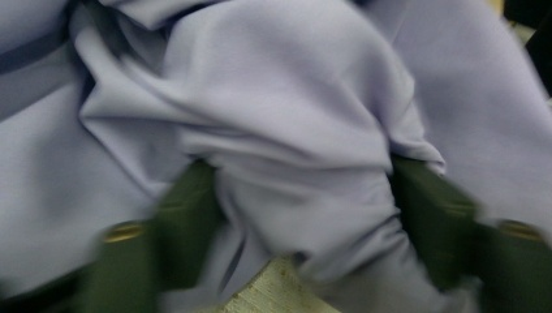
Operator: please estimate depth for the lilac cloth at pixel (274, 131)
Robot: 0.075 m
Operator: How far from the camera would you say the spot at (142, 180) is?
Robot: 0.086 m
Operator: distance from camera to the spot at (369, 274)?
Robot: 0.080 m
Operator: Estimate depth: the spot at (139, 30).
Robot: 0.085 m
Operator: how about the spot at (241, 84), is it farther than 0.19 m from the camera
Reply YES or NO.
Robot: NO
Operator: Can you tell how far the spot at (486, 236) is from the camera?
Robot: 0.061 m
